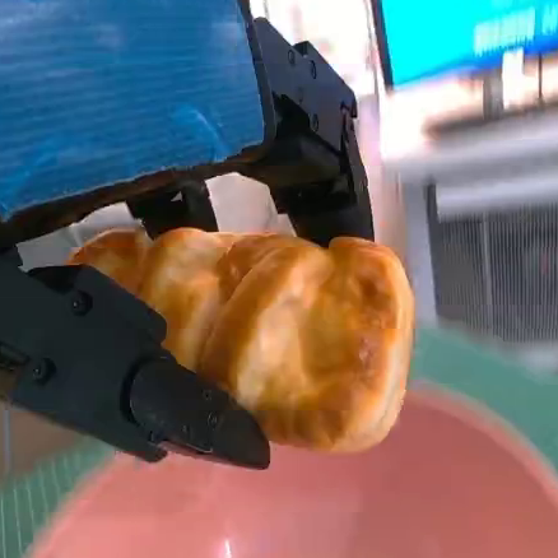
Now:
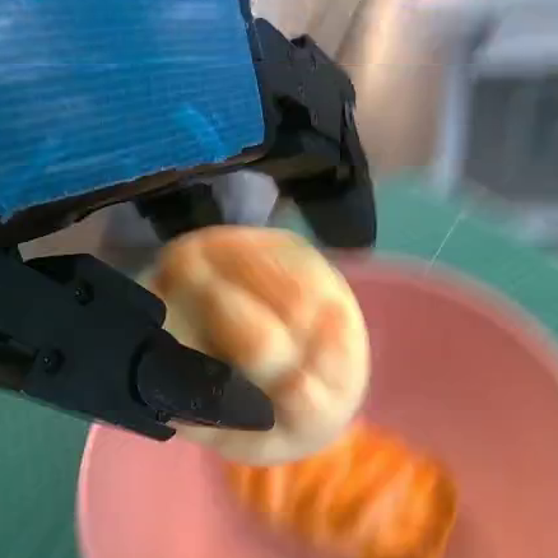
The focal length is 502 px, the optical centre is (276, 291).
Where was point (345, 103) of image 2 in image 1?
on the gripper
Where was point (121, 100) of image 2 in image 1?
on the gripper
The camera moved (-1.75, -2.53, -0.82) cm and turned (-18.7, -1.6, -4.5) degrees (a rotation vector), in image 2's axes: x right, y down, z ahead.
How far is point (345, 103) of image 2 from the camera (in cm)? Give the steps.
Match in image 1: it moves with the camera, so can't triangulate
Estimated depth ≈ 12.0 cm
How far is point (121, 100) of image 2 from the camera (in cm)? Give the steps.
Match in image 1: it moves with the camera, so can't triangulate
Estimated depth ≈ 6.1 cm
